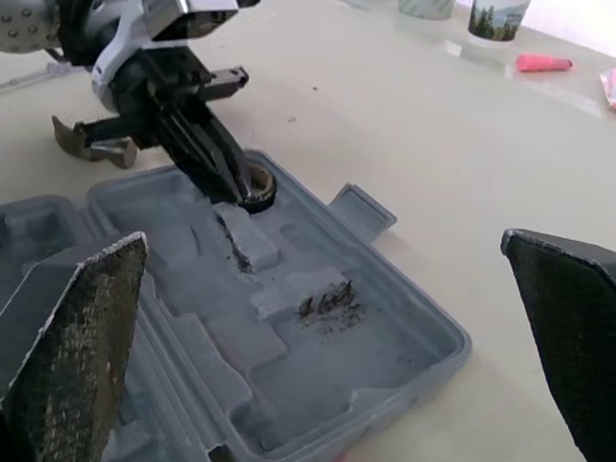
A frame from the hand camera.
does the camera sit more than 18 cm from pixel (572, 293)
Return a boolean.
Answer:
False
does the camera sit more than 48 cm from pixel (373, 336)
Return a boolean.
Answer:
False
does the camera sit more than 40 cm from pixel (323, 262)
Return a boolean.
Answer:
False
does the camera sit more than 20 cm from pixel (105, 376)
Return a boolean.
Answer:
False
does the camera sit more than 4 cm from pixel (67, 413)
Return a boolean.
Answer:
True
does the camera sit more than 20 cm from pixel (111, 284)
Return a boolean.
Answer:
False
